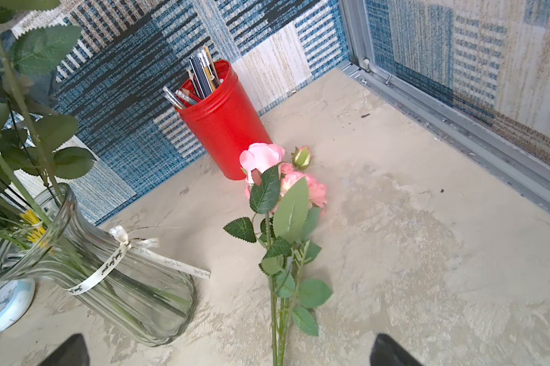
Should I tell a person facing the camera to turn to their left from the cut pink flowers at (280, 182) to find the vase at (112, 281)?
no
From the camera's view, if a tape measure were pulled out from the gripper to reach the vase at (112, 281), which way would it extend, left or right?
left
To back off from the cut pink flowers at (280, 182), should the gripper head left or right in the camera's view?
left
